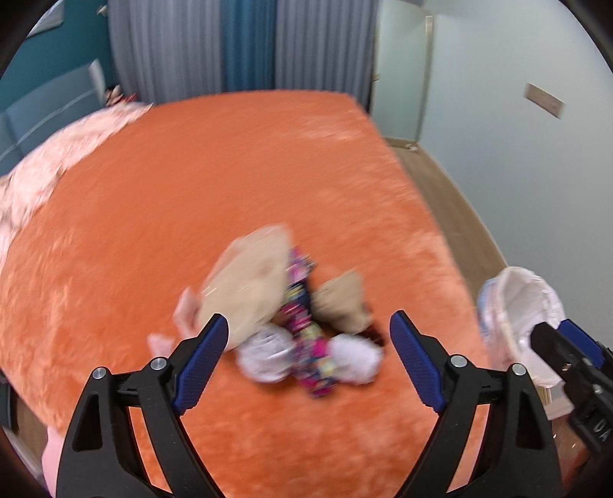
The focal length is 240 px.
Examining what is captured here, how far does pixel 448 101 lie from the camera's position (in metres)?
1.265

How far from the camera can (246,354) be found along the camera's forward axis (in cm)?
20.4

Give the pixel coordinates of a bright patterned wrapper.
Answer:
(302,306)

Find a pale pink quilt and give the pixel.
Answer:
[57,161]

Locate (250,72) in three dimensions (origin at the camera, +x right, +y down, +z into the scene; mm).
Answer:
(-445, -1390, 1437)

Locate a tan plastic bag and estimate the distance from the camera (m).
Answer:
(249,290), 0.227 m

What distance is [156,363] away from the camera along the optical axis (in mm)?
67

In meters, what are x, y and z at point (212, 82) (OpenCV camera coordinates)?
(-0.789, -1.382, 1.486)

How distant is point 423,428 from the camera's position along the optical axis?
0.192m

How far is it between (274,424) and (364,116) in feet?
3.569

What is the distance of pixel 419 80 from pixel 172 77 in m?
2.126

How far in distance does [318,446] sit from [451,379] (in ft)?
0.690

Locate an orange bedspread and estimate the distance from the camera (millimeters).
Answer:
[238, 184], 497 millimeters

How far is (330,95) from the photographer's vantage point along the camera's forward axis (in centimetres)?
116.8

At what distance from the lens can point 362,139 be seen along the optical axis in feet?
2.292

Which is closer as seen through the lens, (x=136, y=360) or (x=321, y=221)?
(x=136, y=360)

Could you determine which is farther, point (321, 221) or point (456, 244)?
point (456, 244)

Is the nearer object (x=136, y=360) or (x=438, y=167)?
(x=136, y=360)

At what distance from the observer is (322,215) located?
1.419 ft

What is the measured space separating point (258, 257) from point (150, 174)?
21.11 inches

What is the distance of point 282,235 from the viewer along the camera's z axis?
29.6cm
